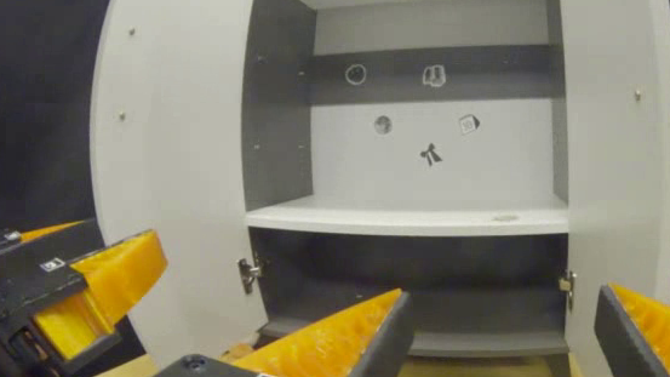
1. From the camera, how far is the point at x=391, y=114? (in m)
Around 0.743 meters.
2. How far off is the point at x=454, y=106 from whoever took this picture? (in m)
That's 0.689 meters.
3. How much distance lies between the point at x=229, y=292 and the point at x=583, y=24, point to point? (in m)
Somewhere around 0.595 meters.
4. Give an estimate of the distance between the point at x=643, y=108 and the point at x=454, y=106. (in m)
Approximately 0.520 meters.
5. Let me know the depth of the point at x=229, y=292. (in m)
0.540 meters.
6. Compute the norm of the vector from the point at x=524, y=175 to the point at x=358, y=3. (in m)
They're about 0.520 meters apart.
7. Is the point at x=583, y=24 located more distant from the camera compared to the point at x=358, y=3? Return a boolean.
False
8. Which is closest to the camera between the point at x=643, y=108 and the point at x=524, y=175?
The point at x=643, y=108, I think.
